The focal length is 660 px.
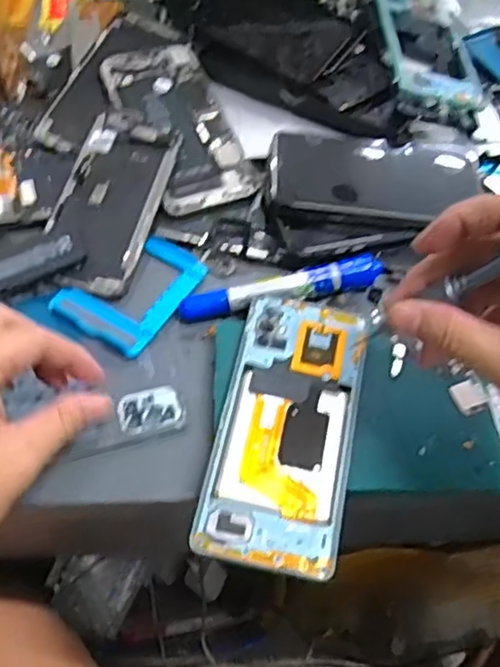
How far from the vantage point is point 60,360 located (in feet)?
1.162

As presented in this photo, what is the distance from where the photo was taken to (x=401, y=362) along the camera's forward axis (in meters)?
0.398

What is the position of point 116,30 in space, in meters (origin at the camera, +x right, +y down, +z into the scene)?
(-0.107, -0.243, 0.526)

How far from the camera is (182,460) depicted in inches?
14.92

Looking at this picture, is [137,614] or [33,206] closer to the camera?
[33,206]

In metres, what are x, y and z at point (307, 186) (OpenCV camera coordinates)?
(0.042, -0.105, 0.468)

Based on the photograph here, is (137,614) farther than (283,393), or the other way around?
(137,614)

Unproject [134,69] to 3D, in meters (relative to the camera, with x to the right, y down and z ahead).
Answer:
(-0.089, -0.203, 0.506)

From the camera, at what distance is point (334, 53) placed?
52.0 centimetres

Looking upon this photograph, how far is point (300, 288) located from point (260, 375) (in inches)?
2.87

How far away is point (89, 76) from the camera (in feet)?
1.650

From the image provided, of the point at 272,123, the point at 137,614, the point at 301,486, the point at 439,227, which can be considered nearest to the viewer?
the point at 439,227

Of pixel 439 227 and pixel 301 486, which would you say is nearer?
pixel 439 227

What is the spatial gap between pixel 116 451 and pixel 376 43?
0.391 m

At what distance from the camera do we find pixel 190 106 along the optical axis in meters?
0.500

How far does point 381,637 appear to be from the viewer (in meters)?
1.012

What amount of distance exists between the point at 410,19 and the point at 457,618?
34.27 inches

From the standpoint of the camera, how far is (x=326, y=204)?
462mm

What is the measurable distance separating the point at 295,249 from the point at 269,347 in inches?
3.56

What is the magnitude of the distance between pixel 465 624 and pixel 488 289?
85.0 centimetres

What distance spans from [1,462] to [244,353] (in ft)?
0.486

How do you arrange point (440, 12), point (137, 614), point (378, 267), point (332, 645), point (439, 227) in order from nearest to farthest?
point (439, 227)
point (378, 267)
point (440, 12)
point (137, 614)
point (332, 645)

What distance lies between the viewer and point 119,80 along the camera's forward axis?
1.642ft
